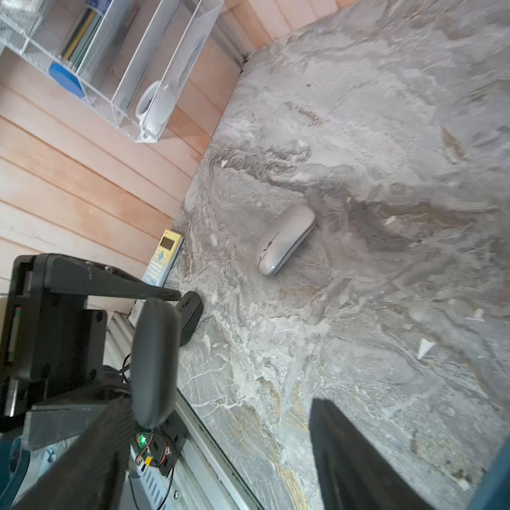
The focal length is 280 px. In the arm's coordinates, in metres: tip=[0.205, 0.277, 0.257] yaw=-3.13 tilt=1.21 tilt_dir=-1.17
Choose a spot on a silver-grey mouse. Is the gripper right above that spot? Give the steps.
Silver-grey mouse: pixel (288, 230)
Spot straight below the gripper: (429, 439)
Error right in the image ~ -0.087 m
Error up in the image ~ 0.234 m
Image right, in the arm's axes = (cos(yaw), sin(yaw)) = (cos(-3.13), sin(-3.13)) = (-1.000, -0.012)
Image up, in the arm's axes = (-sin(yaw), cos(yaw)) = (0.012, -1.000)
Move = error right * image right + error up * image up = -0.087 * (-1.000, -0.012) + 0.234 * (0.012, -1.000) = (0.090, -0.233) m
Goal = tip + move = (0.205, 0.277) + (0.090, -0.233) = (0.295, 0.044) m
Length of the move = sqrt(0.090**2 + (-0.233)**2) = 0.250 m
Lined up (within 0.02 m)? 0.250 >= 0.02, so no
